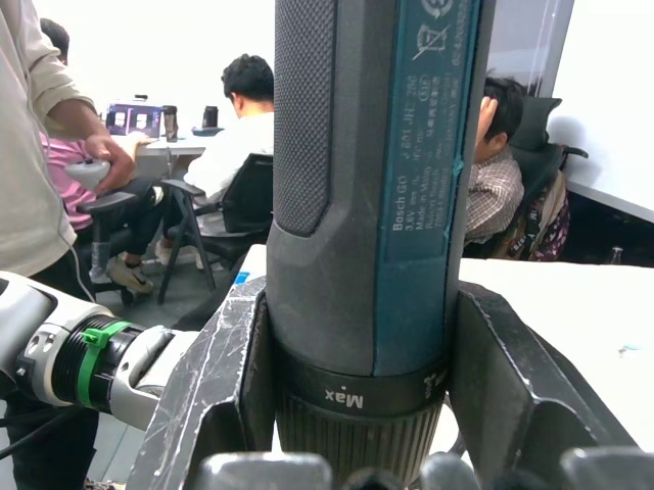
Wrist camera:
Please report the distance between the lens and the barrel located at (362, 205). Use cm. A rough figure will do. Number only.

6

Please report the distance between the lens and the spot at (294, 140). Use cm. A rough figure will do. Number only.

6

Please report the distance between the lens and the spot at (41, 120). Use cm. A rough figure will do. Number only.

66

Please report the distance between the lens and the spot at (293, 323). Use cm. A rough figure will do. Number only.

7

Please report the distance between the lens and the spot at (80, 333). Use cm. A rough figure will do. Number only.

23

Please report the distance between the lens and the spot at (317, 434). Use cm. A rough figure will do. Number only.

8

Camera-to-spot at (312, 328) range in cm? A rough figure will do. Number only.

7

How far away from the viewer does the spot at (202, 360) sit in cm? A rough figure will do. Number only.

6

